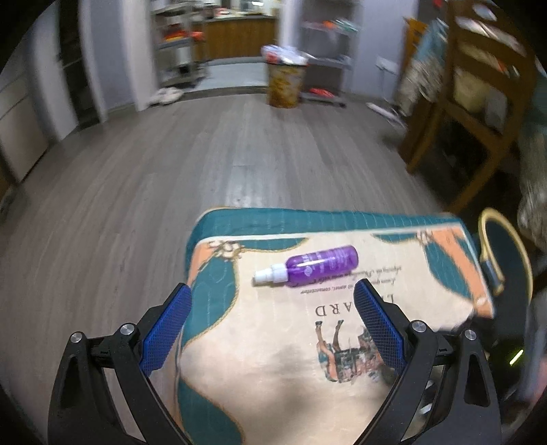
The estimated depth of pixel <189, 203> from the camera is 0.632 m.
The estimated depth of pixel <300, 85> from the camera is 1.036 m.
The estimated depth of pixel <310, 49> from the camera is 0.986 m.
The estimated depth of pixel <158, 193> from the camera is 0.658 m.
